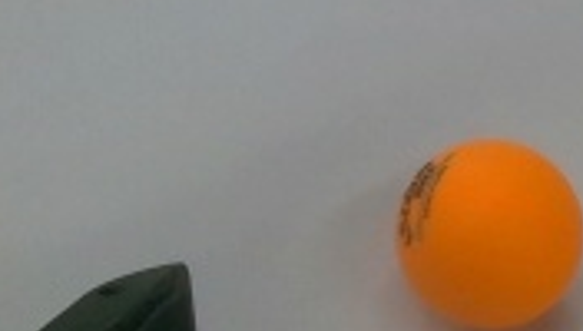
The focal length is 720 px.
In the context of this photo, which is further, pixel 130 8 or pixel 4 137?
pixel 130 8

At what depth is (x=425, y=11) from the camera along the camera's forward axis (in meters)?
0.226

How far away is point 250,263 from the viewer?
175mm

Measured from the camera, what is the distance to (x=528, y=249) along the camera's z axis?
0.132 meters

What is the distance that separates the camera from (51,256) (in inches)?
7.18

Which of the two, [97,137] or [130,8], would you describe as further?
[130,8]

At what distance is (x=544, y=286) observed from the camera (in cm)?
13.5

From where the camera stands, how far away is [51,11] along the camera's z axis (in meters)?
0.240

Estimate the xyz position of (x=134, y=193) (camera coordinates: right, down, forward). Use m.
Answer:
(-0.038, 0.008, 0.192)

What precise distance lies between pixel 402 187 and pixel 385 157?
11 mm

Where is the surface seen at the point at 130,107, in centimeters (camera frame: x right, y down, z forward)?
(-4.2, -1.5, 21.1)

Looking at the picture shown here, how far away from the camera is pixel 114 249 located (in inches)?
7.16

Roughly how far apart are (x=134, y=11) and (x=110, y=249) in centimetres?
8.6

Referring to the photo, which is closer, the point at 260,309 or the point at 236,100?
the point at 260,309

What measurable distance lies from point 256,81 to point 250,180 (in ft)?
0.118

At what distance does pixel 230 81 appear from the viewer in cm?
21.5

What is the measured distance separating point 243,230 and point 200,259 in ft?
0.041

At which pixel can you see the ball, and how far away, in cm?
(491, 236), 13.2 cm
